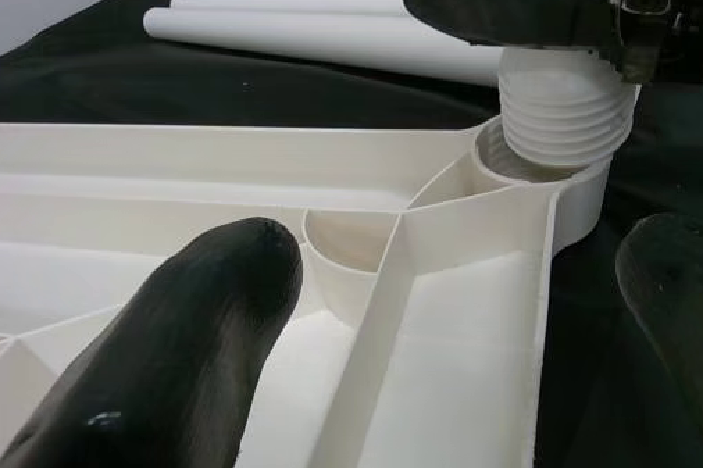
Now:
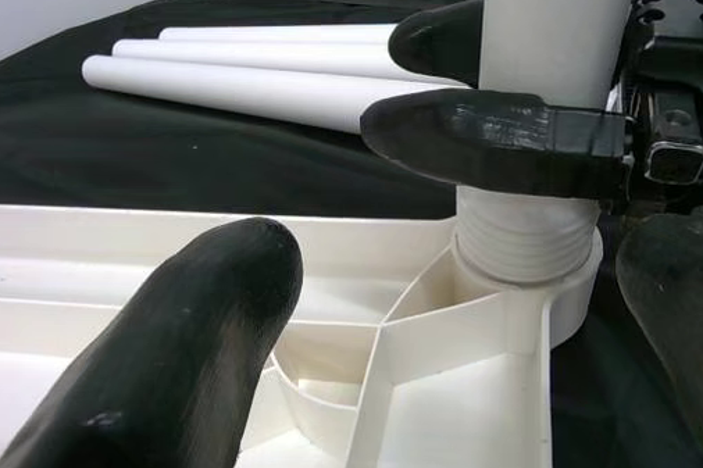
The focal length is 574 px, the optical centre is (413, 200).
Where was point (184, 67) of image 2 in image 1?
[235, 13]
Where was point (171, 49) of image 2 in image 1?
[224, 0]
